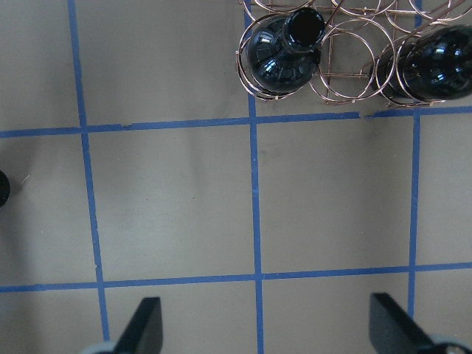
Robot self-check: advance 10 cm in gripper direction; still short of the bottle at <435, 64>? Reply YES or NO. YES
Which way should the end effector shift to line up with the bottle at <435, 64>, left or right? right
